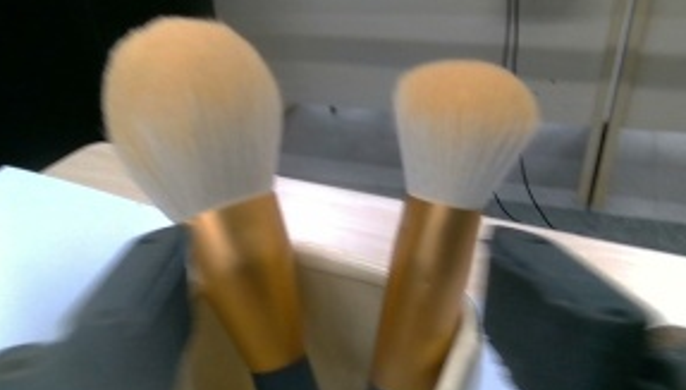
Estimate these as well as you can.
[request] Tell me the distance from the viewpoint to the small brush at 460,132. Roughly is fine. Reply in plain English.
[reply] Judging by eye, the small brush at 460,132 is 110 mm from the camera.
[request] Is it more than 4800 mm from the camera to the surface at 299,118?
[reply] No
[request] Please tell me the depth of the surface at 27,338 as seen from the camera. Roughly is fine. Reply in plain English.
[reply] The depth of the surface at 27,338 is 277 mm.
[request] Work out whether the surface at 41,56 or the big brush at 199,123 is the more distant one. Reply in plain English.
[reply] Comparing the big brush at 199,123 and the surface at 41,56, the more distant object is the surface at 41,56.
[request] Who is nearer to the camera, the surface at 493,25 or the surface at 175,331? Reply in plain English.
[reply] In the depth comparison of the surface at 493,25 and the surface at 175,331, the closer one is the surface at 175,331.
[request] farther from camera: the surface at 276,49 or the surface at 166,321? Reply in plain English.
[reply] Between the surface at 276,49 and the surface at 166,321, the object deeper in the scene is the surface at 276,49.
[request] How distant is the big brush at 199,123 from the surface at 41,56? Roughly is fine. Reply in plain English.
[reply] Going straight from the surface at 41,56 to the big brush at 199,123 covers 1407 mm.
[request] Estimate, in the real 3D scene, the distance from the small brush at 460,132 to the surface at 175,331. Roughly is fine. Reply in plain English.
[reply] From the small brush at 460,132 to the surface at 175,331 it is 68 mm.
